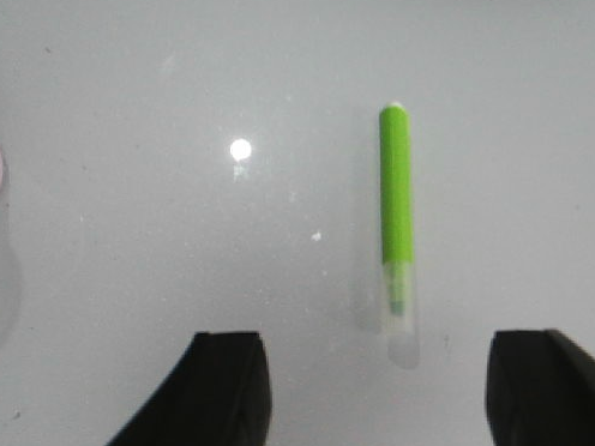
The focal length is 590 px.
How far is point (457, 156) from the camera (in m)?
0.335
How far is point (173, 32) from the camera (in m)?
0.368
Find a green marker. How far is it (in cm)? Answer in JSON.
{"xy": [395, 122], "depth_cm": 32.6}
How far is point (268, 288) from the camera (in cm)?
30.1
